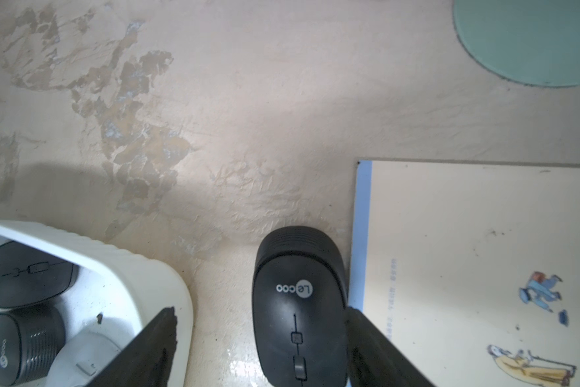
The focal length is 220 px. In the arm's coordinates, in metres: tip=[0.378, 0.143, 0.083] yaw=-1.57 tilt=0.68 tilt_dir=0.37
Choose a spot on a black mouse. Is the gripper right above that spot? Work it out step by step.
Black mouse: pixel (300, 309)
Going straight down, the gripper lands at: (279, 300)
Error right in the image ≈ 0.012 m
Error up in the image ≈ -0.004 m
Image right, in the arm's axes = (cos(yaw), sin(yaw)) = (cos(-1.57), sin(-1.57)) = (0.001, -1.000)
Image up, in the arm's axes = (-sin(yaw), cos(yaw)) = (1.000, 0.001)
Move = error right × image right + error up × image up = 0.012 × (0.001, -1.000) + (-0.004) × (1.000, 0.001) = (-0.004, -0.012) m
New position = tip + move = (0.378, 0.143) + (-0.004, -0.012) = (0.374, 0.131) m
Length of the move = √((-0.004)² + (-0.012)²) = 0.013 m
Lined up (within 0.02 m)? 0.013 < 0.02, so yes
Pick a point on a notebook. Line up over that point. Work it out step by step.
Notebook: pixel (461, 241)
Going straight down, the gripper lands at: (279, 300)
Error right in the image ≈ 0.105 m
Error up in the image ≈ 0.032 m
Image right, in the arm's axes = (cos(yaw), sin(yaw)) = (cos(-1.57), sin(-1.57)) = (0.001, -1.000)
Image up, in the arm's axes = (-sin(yaw), cos(yaw)) = (1.000, 0.001)
Move = error right × image right + error up × image up = 0.105 × (0.001, -1.000) + 0.032 × (1.000, 0.001) = (0.032, -0.105) m
New position = tip + move = (0.378, 0.143) + (0.032, -0.105) = (0.410, 0.038) m
Length of the move = √(0.032² + (-0.105)²) = 0.110 m
Already lined up (within 0.02 m)? 0.110 ≥ 0.02, so no
